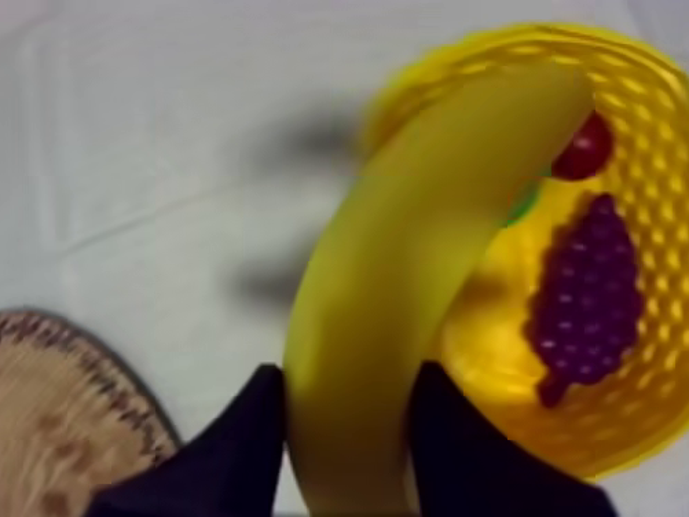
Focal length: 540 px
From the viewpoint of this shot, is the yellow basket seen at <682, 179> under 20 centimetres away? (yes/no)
No
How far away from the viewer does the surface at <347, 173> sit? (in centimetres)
34.4 centimetres
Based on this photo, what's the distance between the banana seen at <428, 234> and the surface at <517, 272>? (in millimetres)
251 millimetres
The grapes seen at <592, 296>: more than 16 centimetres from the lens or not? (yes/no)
Yes
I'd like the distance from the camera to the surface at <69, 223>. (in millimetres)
370 millimetres
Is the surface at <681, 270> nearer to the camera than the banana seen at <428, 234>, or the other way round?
The banana seen at <428, 234>
